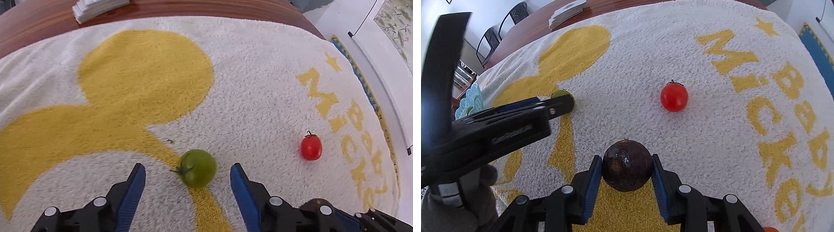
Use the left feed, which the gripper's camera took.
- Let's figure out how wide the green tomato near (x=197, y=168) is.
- The green tomato near (x=197, y=168) is roughly 2.8 cm across.
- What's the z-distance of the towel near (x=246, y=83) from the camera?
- The towel near (x=246, y=83) sits 19.2 cm from the camera.
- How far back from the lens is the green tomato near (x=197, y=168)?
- The distance from the camera to the green tomato near (x=197, y=168) is 12.0 cm.
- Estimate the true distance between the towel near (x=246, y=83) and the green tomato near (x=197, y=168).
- Measured point to point, the towel near (x=246, y=83) and the green tomato near (x=197, y=168) are 12.1 cm apart.
